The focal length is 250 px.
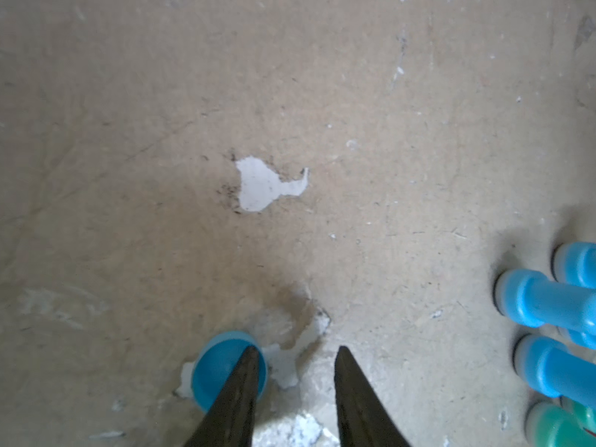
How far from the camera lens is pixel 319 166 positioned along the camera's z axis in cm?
10.9

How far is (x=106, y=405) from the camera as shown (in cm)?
8.7

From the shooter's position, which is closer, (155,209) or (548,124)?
(155,209)

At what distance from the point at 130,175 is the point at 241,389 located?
3.03 inches

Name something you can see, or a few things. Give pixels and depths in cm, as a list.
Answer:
- blue cap [215, 372]: 9.0 cm

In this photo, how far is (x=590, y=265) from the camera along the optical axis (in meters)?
0.131

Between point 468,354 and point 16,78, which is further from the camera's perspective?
point 468,354

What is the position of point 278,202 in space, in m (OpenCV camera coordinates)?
(-0.008, -0.008, 0.104)

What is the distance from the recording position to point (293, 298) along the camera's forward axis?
105mm

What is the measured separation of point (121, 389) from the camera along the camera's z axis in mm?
89

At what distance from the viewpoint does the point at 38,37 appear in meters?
0.083

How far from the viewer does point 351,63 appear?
114mm

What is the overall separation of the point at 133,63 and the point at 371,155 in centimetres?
10.1

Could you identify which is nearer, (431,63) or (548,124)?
(431,63)

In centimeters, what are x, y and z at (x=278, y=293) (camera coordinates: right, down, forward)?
(-0.8, 2.7, 10.3)

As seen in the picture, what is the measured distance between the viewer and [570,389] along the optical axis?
0.118m

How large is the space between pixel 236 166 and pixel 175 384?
8.0 centimetres

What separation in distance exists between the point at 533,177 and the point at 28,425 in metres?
0.246
